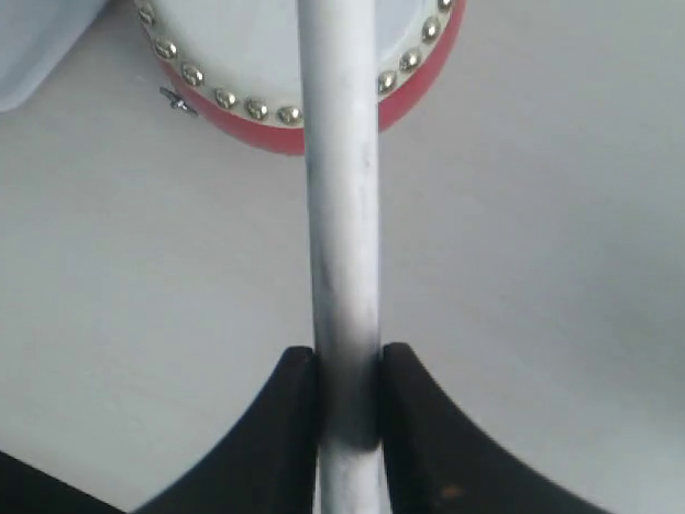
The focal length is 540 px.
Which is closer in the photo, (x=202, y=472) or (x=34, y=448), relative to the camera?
(x=202, y=472)

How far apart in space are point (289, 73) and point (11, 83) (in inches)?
7.48

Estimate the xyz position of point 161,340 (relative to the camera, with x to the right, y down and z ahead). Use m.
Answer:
(-0.105, 0.048, 0.317)

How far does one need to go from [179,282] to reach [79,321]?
0.207 feet

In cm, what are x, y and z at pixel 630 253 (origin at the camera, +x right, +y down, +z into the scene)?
(16.1, -0.2, 30.6)

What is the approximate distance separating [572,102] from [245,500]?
11.32 inches

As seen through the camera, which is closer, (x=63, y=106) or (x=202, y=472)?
(x=202, y=472)

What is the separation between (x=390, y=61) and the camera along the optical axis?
19.3 cm

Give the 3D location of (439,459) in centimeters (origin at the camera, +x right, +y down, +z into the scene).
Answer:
(1.3, 2.7, 7.5)

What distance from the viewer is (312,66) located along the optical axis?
0.092m

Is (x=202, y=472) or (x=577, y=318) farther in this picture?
(x=577, y=318)

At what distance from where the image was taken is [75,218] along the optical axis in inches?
12.03

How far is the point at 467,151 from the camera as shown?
0.297 metres

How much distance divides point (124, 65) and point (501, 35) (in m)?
0.203

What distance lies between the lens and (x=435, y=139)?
296mm

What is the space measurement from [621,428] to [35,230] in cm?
35.4

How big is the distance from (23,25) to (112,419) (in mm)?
226

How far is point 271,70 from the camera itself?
0.192 meters

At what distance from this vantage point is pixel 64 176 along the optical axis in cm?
30.2

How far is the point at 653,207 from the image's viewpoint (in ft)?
0.993

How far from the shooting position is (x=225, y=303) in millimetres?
313
